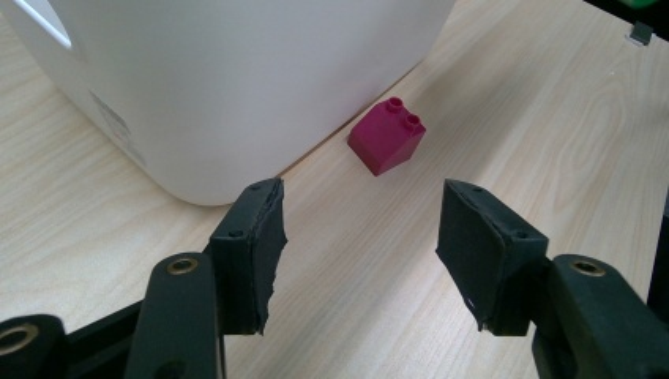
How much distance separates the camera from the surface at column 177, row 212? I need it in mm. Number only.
183
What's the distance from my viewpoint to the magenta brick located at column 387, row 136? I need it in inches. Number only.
8.2
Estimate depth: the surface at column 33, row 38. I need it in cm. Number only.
15.1
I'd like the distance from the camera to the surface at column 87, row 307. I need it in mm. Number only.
152
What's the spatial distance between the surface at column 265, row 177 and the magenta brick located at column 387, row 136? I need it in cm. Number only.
7.7
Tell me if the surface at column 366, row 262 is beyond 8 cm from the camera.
Yes.
